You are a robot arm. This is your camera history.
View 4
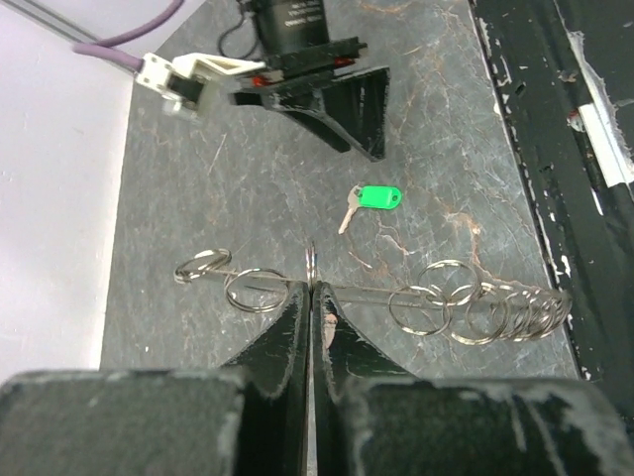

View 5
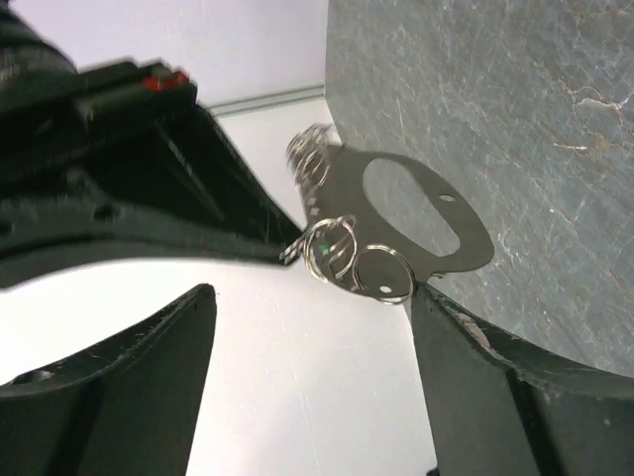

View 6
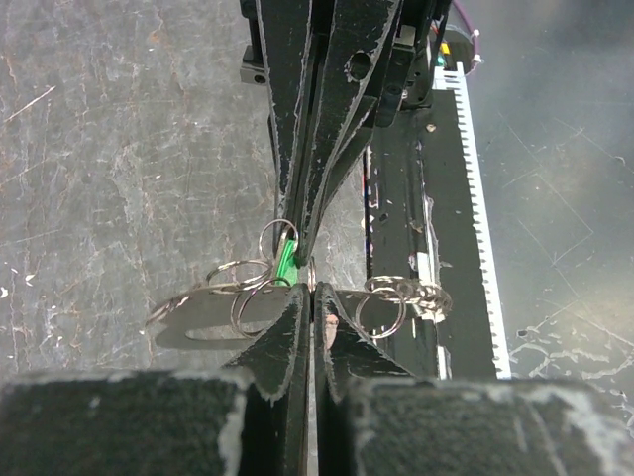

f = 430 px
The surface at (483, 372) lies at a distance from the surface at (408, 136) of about 26.8 cm.
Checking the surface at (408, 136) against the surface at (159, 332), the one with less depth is the surface at (159, 332).
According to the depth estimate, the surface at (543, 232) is 45.4 cm from the camera.
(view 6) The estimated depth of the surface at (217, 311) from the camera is 40.8 cm.
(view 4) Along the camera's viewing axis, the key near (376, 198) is 42.3 cm out.
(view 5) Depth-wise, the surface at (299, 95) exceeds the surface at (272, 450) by 33.7 cm.
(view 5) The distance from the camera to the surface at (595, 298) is 33.4 cm.
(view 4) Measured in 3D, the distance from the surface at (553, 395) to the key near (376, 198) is 39.5 cm.
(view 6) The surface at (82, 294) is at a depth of 40.8 cm.
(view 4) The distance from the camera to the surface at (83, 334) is 74.6 cm.
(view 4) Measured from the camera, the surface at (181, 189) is 68.5 cm away.
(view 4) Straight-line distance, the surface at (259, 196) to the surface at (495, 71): 30.6 cm.
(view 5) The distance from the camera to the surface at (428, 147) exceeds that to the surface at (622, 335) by 24.3 cm.
